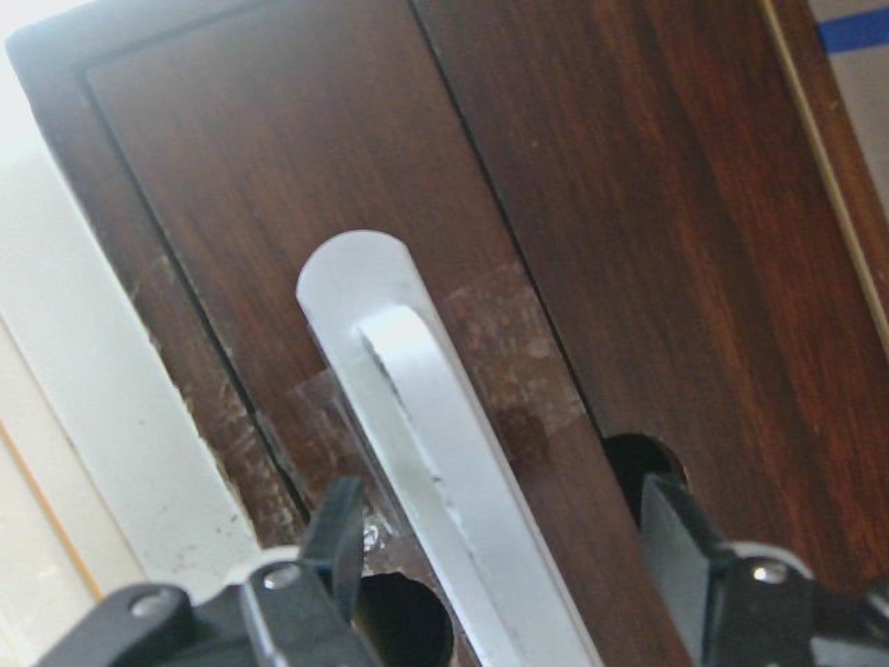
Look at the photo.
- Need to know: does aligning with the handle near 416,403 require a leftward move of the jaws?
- yes
